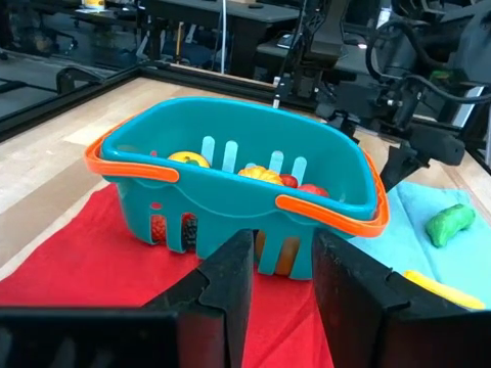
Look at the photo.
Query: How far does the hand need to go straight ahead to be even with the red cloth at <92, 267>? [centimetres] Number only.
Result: 13.0
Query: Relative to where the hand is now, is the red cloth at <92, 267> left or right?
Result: left
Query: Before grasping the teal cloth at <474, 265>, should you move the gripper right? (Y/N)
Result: Y
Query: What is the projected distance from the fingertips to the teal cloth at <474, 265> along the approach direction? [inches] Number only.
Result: 8.2
